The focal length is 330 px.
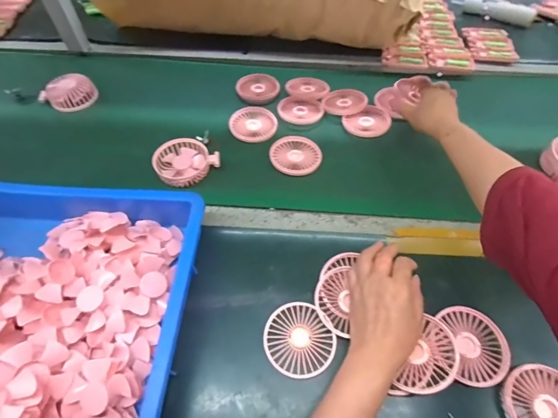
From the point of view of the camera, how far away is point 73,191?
0.468m

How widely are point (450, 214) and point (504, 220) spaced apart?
0.932 ft

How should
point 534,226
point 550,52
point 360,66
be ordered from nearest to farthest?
point 534,226, point 360,66, point 550,52

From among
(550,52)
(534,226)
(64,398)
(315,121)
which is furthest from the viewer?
(550,52)

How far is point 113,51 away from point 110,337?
0.703 m

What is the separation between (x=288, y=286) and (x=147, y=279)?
18.3 cm

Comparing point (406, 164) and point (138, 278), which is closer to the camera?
point (138, 278)

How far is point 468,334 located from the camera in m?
0.410

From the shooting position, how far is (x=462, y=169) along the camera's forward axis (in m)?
0.446

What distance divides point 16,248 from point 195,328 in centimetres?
30.1

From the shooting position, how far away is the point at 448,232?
488 mm

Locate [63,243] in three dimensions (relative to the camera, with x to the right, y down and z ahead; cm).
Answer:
(-29.6, 4.7, 45.3)

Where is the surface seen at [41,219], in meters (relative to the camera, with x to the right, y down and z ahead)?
(-0.357, 0.016, 0.496)

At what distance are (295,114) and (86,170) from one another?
0.469 m

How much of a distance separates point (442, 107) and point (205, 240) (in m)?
0.416

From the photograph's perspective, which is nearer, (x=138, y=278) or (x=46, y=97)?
(x=138, y=278)

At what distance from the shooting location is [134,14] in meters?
0.757

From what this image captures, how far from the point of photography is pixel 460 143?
0.455 metres

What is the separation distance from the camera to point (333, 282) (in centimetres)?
44.0

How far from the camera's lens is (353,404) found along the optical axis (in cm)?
32.5

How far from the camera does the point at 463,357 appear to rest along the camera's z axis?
39.3 cm

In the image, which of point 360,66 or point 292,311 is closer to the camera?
point 292,311

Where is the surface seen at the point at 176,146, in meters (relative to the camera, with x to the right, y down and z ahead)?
(-0.181, -0.111, 0.582)
